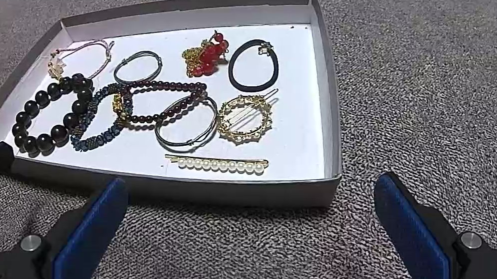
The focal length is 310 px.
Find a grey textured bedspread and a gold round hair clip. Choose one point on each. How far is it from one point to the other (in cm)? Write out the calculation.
Grey textured bedspread: at (480, 84), depth: about 21.1 cm
Gold round hair clip: at (252, 102), depth: about 22.7 cm
Difference in the image plane: about 19.9 cm
Depth difference = 22.7 - 21.1 = 1.6 cm
Total distance = sqrt(difference in the image plane^2 + depth difference^2) = sqrt(19.9^2 + 1.6^2) = 20.0 cm
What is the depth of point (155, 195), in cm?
16.8
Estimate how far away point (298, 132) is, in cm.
20.3
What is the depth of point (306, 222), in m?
0.162
